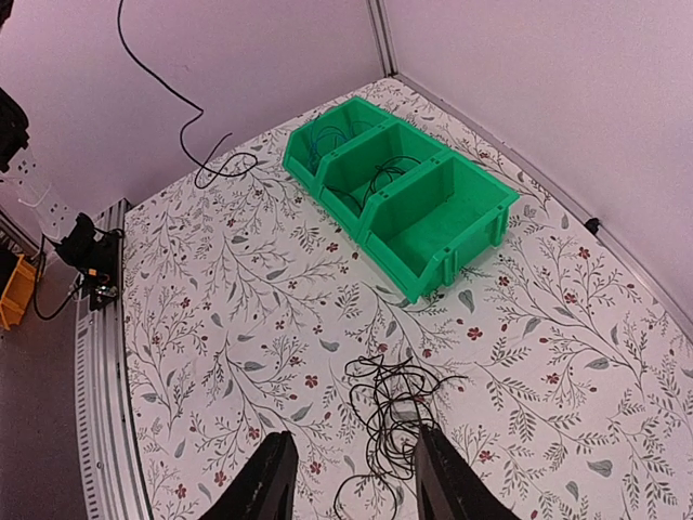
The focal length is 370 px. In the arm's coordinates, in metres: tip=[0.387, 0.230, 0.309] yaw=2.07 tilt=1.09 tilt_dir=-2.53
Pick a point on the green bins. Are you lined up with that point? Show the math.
Green bins: at (460, 255)
Going straight down, the gripper lands at: (416, 479)
Offset right in the picture: about 0.080 m
Offset up in the picture: about 0.242 m
Picture right, in the arm's axes = (cos(yaw), sin(yaw)) = (cos(2.07), sin(2.07)) = (-0.479, 0.878)
Picture up, in the arm's axes = (-sin(yaw), cos(yaw)) = (-0.878, -0.479)
Move = offset right * picture right + offset up * picture up = 0.080 * (-0.479, 0.878) + 0.242 * (-0.878, -0.479) = (-0.251, -0.046) m
New position = tip + move = (0.387, 0.230) + (-0.251, -0.046) = (0.136, 0.184) m
Distance to move = sqrt((-0.251)^2 + (-0.046)^2) = 0.255 m
Lined up (within 0.02 m)? 0.255 >= 0.02, so no
